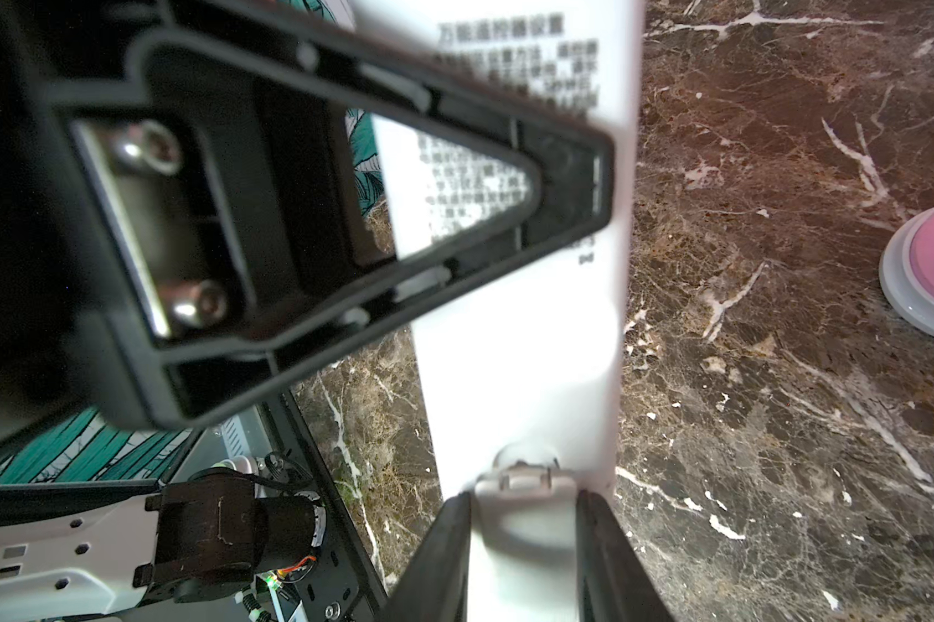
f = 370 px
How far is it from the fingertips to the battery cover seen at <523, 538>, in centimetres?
The battery cover seen at <523, 538> is 0.6 cm away.
